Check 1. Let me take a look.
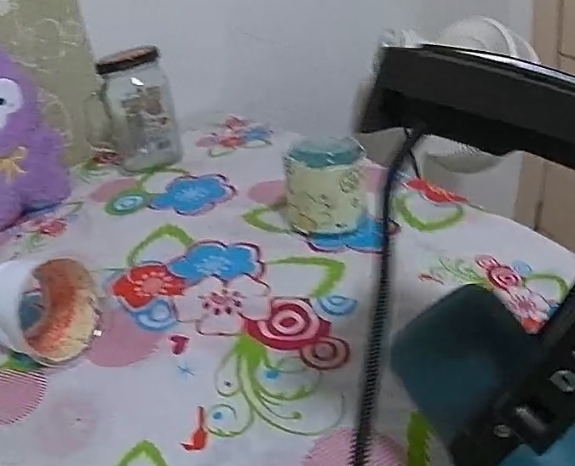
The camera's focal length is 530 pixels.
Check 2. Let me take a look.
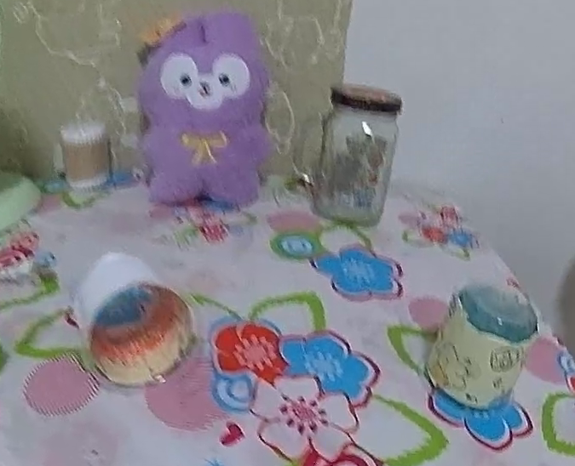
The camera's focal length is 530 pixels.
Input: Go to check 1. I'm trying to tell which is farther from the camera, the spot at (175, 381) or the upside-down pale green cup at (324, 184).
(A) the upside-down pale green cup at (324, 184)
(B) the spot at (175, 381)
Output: A
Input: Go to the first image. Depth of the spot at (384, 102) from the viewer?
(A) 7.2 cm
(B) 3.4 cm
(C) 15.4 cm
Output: C
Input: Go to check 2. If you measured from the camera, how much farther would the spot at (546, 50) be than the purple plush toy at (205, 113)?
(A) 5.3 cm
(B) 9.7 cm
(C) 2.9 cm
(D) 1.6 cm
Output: B
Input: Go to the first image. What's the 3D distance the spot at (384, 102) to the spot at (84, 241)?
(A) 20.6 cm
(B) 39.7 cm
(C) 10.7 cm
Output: B
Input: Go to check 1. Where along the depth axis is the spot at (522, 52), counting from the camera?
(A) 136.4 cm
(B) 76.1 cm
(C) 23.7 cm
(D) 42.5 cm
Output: B
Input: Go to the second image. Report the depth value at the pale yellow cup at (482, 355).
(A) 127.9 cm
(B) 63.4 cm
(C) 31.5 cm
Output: C
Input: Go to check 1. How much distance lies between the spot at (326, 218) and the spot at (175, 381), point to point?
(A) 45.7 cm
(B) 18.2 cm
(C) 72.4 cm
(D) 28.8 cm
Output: B
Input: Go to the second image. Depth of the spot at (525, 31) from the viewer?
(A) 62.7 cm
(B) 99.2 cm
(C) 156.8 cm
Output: A
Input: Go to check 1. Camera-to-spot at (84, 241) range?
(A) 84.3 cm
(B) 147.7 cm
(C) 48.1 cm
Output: C
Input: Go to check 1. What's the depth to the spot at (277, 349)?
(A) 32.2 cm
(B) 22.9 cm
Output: A
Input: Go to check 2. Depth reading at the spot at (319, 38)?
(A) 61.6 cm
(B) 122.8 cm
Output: A
